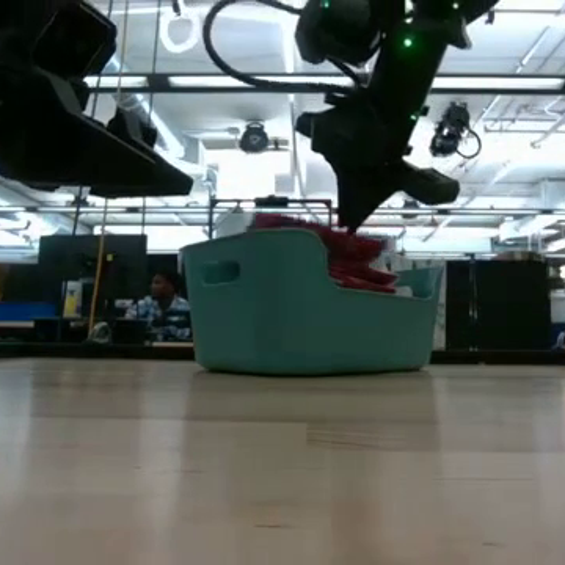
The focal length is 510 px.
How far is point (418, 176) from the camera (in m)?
0.457
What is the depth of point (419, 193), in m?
0.454
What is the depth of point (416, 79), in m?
0.454
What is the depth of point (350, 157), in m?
0.451
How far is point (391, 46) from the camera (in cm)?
44.7
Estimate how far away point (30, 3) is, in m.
0.282
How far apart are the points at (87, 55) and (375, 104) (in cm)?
25.1
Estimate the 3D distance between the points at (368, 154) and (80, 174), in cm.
24.3
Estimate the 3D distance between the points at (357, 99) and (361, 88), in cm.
1.0
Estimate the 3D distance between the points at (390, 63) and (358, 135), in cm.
7.7
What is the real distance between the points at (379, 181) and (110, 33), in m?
0.269
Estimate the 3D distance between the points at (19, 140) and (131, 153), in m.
0.054
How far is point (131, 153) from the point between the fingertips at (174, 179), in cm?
3.0
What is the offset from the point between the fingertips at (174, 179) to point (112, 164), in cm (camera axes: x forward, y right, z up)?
-2.2, -2.7, 0.4
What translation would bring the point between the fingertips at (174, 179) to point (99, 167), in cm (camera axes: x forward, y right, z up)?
-2.2, -3.4, 0.2
